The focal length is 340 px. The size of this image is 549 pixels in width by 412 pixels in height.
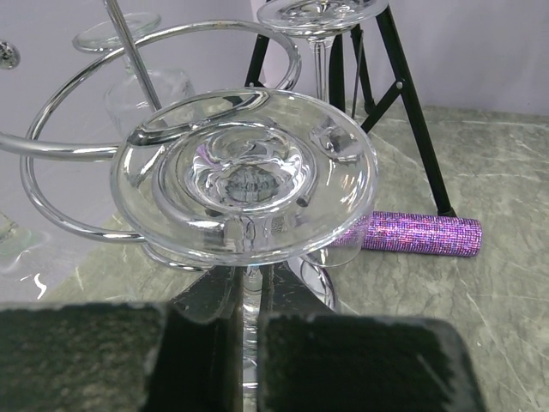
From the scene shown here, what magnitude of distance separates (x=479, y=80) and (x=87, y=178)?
593 millimetres

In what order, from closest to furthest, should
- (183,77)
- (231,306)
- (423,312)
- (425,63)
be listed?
1. (231,306)
2. (183,77)
3. (423,312)
4. (425,63)

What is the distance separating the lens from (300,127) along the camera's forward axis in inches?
5.35

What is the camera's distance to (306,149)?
0.131m

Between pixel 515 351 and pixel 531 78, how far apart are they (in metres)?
0.418

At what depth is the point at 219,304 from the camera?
0.258 feet

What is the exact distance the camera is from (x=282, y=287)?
3.56 inches

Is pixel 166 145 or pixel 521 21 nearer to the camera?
pixel 166 145

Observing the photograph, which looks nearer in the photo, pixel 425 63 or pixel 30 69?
pixel 30 69

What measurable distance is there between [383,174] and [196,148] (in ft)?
1.167

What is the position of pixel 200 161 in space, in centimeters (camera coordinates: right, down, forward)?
(-2.7, -1.7, 12.5)

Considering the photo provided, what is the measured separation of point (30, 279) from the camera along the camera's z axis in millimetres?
399

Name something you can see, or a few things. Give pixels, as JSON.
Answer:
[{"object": "wine glass", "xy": [244, 176]}]

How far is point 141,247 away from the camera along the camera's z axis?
414 mm

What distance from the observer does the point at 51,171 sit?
0.394 meters

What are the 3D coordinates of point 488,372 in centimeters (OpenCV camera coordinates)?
(16.3, 12.5, 25.2)

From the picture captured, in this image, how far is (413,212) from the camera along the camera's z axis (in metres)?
0.382

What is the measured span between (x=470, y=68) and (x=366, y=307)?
42.9 cm
